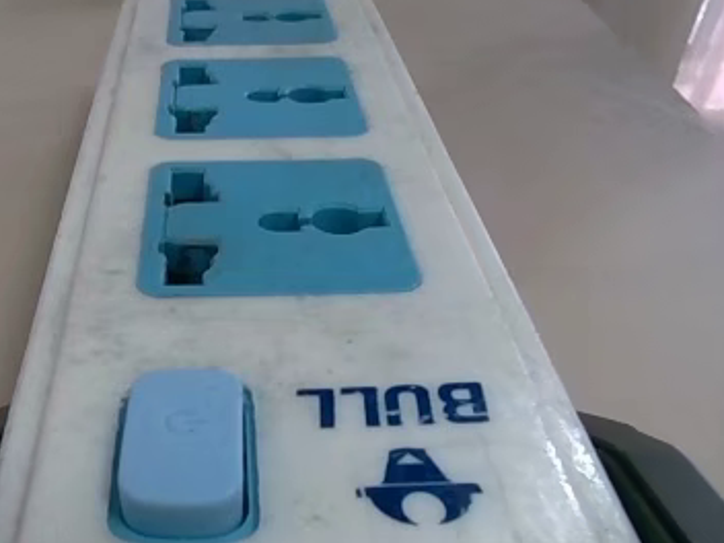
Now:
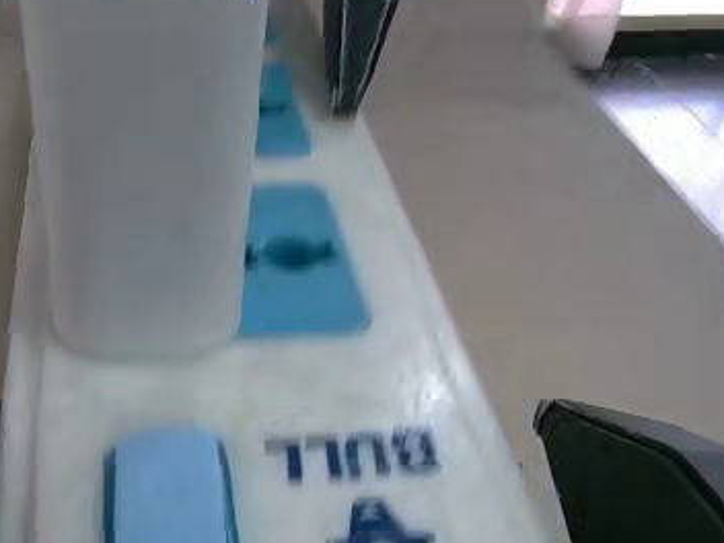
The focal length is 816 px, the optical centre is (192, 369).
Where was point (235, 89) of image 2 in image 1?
moved
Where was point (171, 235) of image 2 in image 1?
moved
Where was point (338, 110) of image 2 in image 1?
moved
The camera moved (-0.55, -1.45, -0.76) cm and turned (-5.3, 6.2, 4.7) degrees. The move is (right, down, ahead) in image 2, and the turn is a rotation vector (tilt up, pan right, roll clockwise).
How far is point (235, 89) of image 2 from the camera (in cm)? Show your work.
Match in image 1: it moved, so can't triangulate
Depth ≈ 8.2 cm
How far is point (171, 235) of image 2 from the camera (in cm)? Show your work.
Match in image 1: it moved, so can't triangulate
Depth ≈ 9.2 cm
